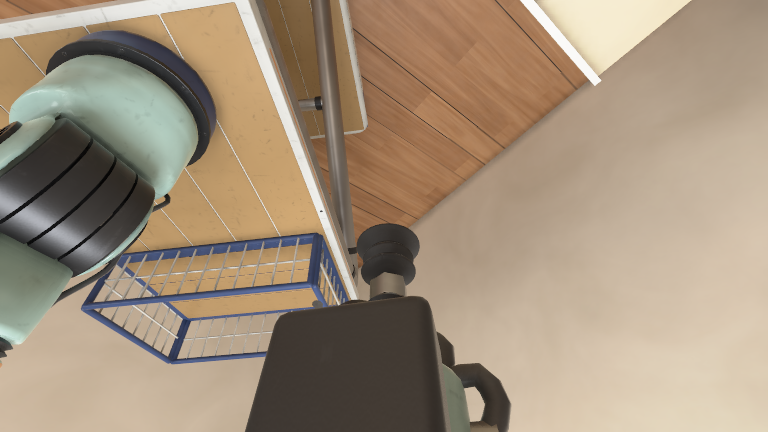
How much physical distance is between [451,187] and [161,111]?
1643 millimetres

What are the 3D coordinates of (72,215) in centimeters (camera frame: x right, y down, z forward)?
(-25.7, 0.0, 28.2)

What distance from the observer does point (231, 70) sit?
42.3 centimetres

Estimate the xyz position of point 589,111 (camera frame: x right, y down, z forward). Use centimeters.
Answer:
(84.2, -42.8, 139.8)

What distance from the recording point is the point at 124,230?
12.28 inches

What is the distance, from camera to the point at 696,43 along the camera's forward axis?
3.805 ft

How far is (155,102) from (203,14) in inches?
4.38

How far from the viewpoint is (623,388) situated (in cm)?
93.6

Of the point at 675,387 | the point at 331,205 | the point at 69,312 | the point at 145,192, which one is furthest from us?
the point at 69,312

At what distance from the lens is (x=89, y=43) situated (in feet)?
1.175

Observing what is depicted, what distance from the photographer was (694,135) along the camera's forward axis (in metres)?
1.050

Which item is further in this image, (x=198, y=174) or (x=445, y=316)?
(x=445, y=316)

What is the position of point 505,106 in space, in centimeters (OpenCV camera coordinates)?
(55.0, -49.6, 154.4)

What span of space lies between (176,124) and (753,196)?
1291 mm

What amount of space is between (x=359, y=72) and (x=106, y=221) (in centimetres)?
115.3

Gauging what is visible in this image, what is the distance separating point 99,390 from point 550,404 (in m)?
1.623

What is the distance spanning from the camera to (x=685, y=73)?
1.148 m

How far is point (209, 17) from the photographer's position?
38.0 centimetres

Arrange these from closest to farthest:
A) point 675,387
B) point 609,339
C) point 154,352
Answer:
point 154,352 → point 675,387 → point 609,339

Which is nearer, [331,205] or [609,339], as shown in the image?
[331,205]

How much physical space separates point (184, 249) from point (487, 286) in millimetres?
1168

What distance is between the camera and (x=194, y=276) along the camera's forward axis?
72.5 cm

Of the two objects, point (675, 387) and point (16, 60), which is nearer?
point (16, 60)
